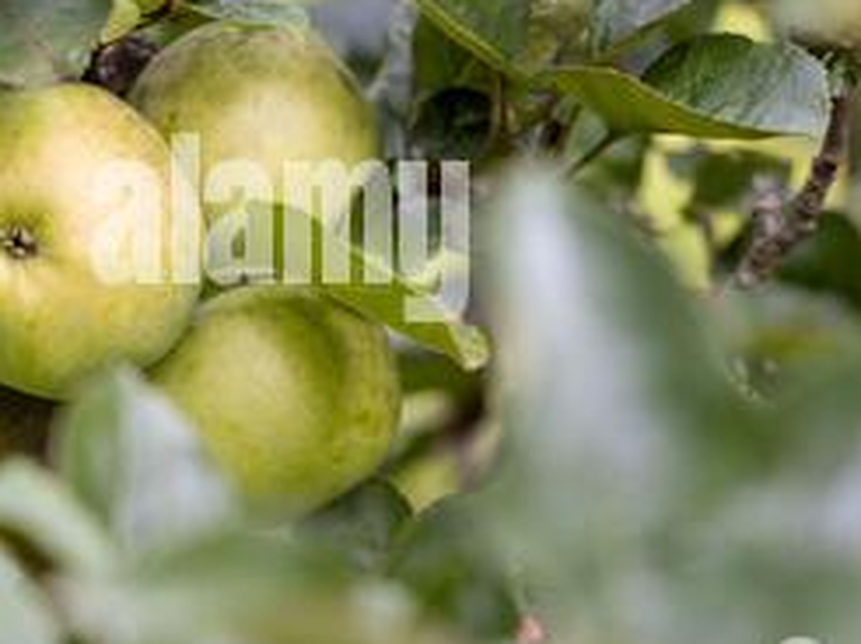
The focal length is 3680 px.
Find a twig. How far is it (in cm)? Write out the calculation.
Location: (803, 208)
Endpoints: (743, 288), (852, 89)
Size in pixels = sqrt((852 - 743)^2 + (288 - 89)^2) = 227 px
True size ≈ 5.8 cm
Depth = focal length * true size / size in pixels = 3680 * 5.8 / 227 = 94.0 cm
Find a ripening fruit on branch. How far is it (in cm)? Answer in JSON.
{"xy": [50, 239], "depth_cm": 82.9}
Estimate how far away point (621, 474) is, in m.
0.58
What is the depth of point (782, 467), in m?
0.58
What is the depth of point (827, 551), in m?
0.57
